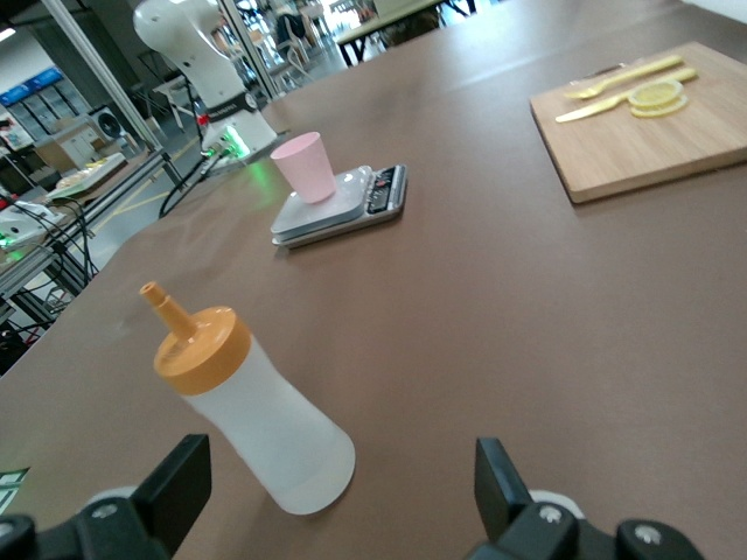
The cup at (301, 160) has a width of 2.5 inches.
The straight-line distance between the orange cap at (206, 347) and the cup at (301, 160) is 17.1 inches.
Of the orange cap at (206, 347) and the cup at (301, 160), nearest the camera position is the orange cap.
The true length of the cup at (301, 160), not its pixel size, is 4.0 inches.
